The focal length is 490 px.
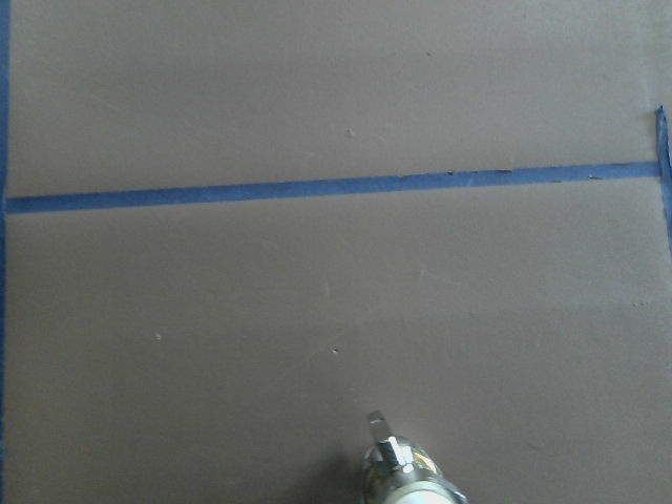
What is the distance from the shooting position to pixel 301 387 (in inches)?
11.06

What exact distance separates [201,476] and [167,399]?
4.7cm

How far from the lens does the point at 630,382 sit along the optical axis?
0.289 metres

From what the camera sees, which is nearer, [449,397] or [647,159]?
[449,397]

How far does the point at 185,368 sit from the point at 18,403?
9.4 cm

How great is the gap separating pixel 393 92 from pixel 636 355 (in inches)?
8.52

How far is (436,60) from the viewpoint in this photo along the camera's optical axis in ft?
1.005

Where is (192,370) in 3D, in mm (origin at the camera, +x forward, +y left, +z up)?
(279, 82, -66)

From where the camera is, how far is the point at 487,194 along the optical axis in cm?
29.8

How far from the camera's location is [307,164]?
0.295 meters

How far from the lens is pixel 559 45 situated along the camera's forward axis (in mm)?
311

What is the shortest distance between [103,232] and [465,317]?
219 mm

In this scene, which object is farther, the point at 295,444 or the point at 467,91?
the point at 467,91

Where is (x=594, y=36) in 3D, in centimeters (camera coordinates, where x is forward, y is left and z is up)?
(31.3, -16.6, 14.1)

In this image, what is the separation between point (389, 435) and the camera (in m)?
0.280

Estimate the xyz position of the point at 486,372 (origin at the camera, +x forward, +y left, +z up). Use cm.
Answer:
(28.7, -8.8, -6.9)

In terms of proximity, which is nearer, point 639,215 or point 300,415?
point 300,415

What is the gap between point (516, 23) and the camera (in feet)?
1.022

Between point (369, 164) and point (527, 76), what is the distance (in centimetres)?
11.7

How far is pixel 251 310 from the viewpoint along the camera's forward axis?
0.933 ft

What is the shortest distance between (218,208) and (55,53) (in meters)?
0.139
